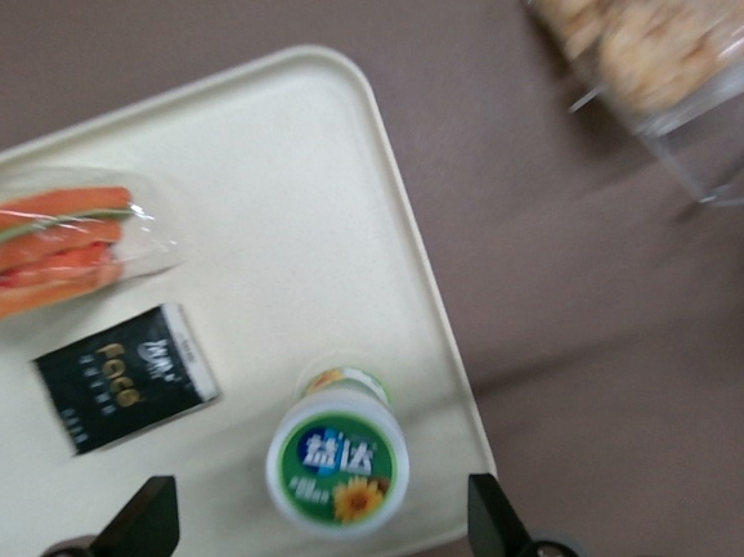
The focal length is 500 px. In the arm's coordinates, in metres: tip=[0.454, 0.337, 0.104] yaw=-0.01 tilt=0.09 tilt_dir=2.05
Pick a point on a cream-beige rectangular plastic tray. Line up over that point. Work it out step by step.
Cream-beige rectangular plastic tray: pixel (313, 207)
Where the gripper would land: (335, 451)
Error right in the picture ≈ -0.018 m
Error up in the picture ≈ 0.103 m
Picture right, in the arm's axes = (cos(yaw), sin(yaw)) = (cos(-0.01), sin(-0.01)) = (1.000, -0.010)
Picture up, in the arm's axes = (-sin(yaw), cos(yaw)) = (0.010, 1.000)
Move = error right * picture right + error up * picture up = -0.018 * (1.000, -0.010) + 0.103 * (0.010, 1.000) = (-0.017, 0.103) m
Goal = tip + move = (0.454, 0.337) + (-0.017, 0.103) = (0.437, 0.440) m
Distance to move = sqrt((-0.017)^2 + 0.103^2) = 0.104 m
Lined up before the move (within 0.02 m)? 0.104 >= 0.02, so no
